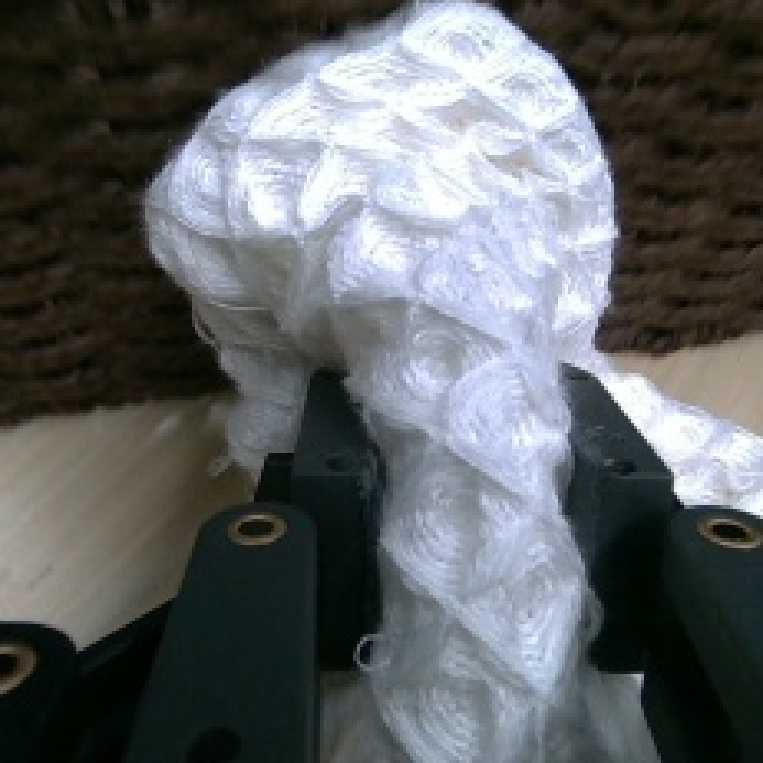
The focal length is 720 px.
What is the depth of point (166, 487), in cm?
17.1
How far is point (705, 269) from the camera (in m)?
0.174
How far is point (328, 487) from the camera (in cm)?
7.5
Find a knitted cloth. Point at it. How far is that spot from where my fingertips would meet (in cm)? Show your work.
Where the fingertips would meet: pixel (447, 414), depth ≈ 11.4 cm
Knitted cloth: pixel (378, 209), depth ≈ 7.8 cm
Ahead = object depth − fingertip depth = 7.8 − 11.4 = -3.6 cm
Right of the fingertips ≈ -1.1 cm
Down from the fingertips ≈ -2.4 cm
Straight-line distance = √(ahead² + right² + down²) = √((-3.6)² + (-1.1)² + (-2.4)²) = 4.5 cm
